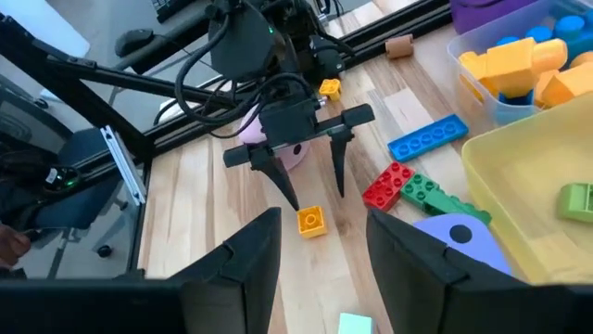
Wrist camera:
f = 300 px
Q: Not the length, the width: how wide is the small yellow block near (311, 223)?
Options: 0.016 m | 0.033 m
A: 0.033 m
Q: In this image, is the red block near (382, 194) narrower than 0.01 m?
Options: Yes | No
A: No
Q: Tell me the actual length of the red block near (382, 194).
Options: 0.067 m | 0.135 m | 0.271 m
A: 0.067 m
